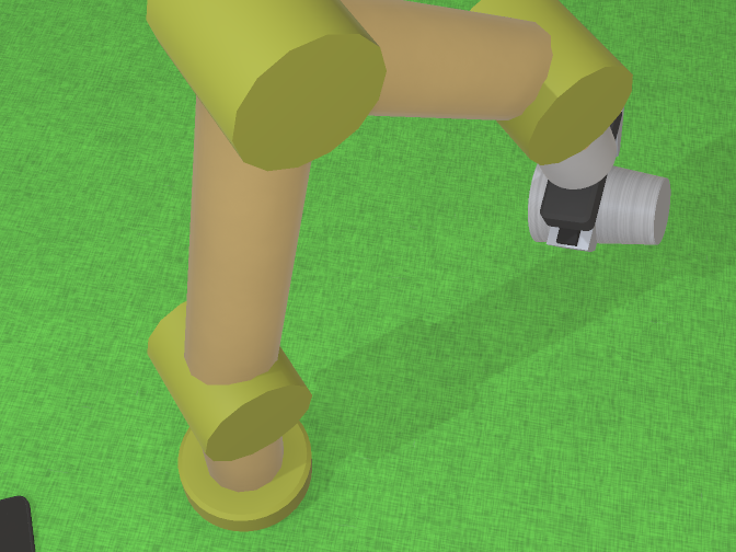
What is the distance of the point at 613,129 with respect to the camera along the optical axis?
87.2 cm

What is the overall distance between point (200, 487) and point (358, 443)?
15.2cm

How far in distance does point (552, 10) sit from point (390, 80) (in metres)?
0.190

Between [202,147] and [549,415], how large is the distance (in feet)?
1.733

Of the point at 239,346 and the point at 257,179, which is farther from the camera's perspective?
the point at 239,346

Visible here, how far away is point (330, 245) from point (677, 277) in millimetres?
357

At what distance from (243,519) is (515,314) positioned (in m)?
0.339

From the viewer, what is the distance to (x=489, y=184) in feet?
3.771

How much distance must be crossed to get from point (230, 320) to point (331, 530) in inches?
12.47

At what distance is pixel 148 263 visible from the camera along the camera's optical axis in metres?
1.086

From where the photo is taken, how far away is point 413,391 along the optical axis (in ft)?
3.327

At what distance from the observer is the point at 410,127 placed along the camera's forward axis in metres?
1.190

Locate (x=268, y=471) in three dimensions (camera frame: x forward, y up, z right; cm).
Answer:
(90.6, -16.5, -8.4)

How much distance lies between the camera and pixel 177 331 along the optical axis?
0.785 metres

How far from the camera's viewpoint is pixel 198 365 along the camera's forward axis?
75.3cm

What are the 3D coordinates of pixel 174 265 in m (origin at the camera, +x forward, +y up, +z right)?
(1.085, 0.011, -0.196)

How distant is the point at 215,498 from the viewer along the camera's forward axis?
916 millimetres

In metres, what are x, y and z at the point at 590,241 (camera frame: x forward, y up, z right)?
(0.880, 0.028, 0.184)

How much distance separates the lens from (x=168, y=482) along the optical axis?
96.1 centimetres
